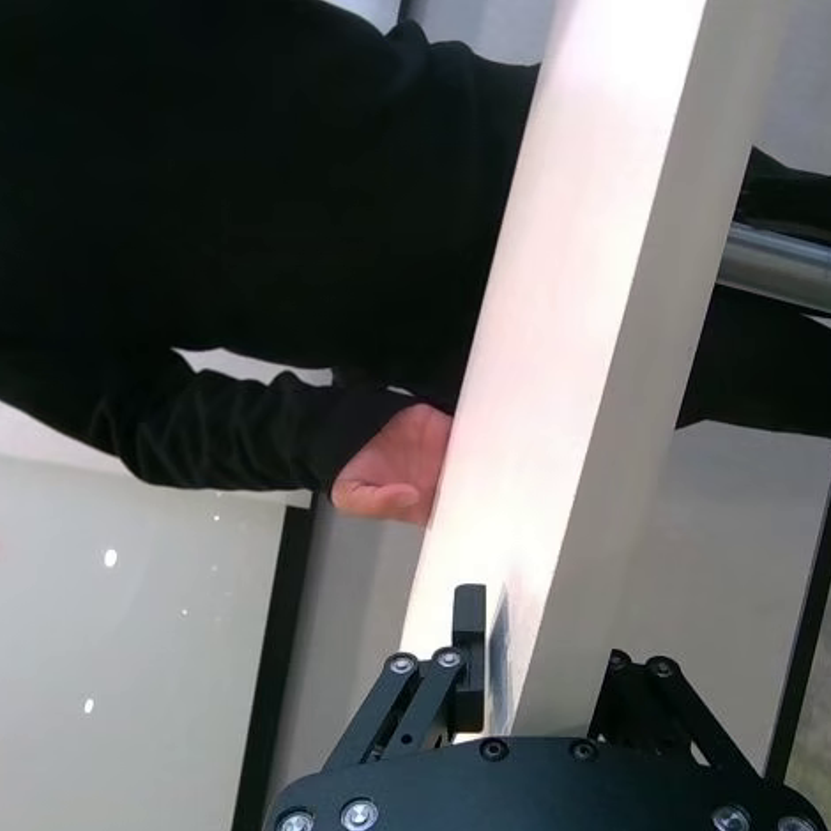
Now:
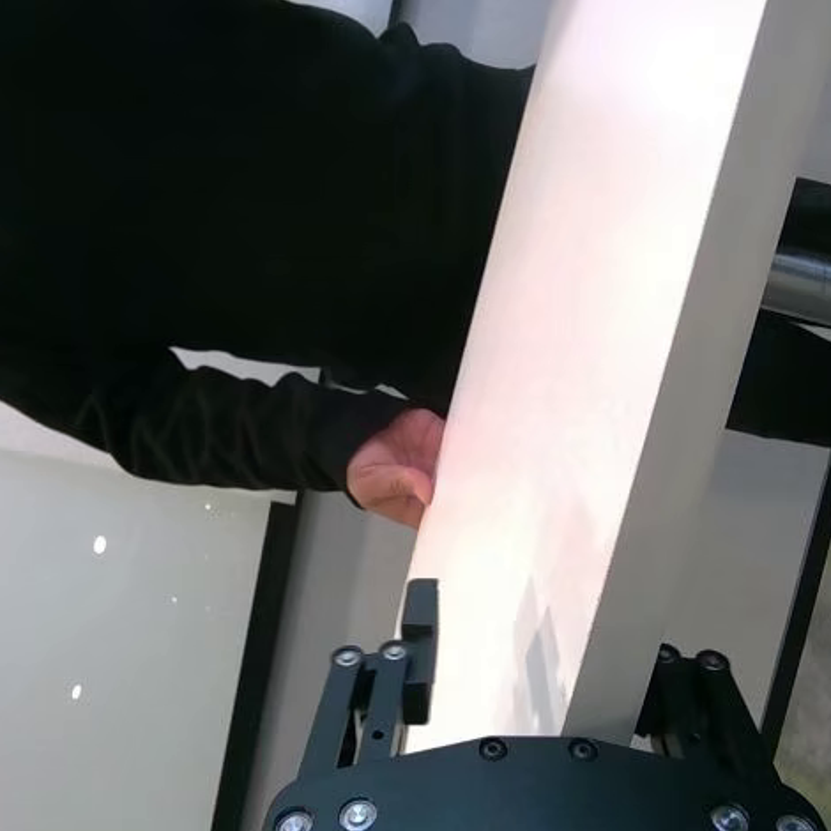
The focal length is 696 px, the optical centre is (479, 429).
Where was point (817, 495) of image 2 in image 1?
[827, 492]
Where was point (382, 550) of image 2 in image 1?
[394, 555]
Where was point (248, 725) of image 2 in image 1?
[266, 729]
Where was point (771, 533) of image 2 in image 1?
[782, 530]
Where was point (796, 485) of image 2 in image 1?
[805, 482]
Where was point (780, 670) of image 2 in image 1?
[794, 667]
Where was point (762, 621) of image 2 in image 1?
[775, 618]
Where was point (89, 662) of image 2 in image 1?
[108, 668]
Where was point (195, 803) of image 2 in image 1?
[214, 808]
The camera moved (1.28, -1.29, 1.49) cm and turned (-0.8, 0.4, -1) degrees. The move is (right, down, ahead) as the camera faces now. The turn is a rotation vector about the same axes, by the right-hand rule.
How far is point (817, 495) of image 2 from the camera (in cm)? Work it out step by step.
Same point in image 1: (827, 492)
Lens distortion: small
Corrected for the turn = (827, 492) rotated by (0.8, -0.4, 1) degrees = (819, 488)
Shift in y = 488 - 495 = -7 px, too small to triangulate
Estimated depth ≈ 139.2 cm
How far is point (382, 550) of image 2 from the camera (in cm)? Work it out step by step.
Same point in image 1: (394, 555)
Lens distortion: small
Corrected for the turn = (394, 555) rotated by (0.8, -0.4, 1) degrees = (387, 544)
Shift in y = 544 - 550 = -6 px, too small to triangulate
Estimated depth ≈ 129.4 cm
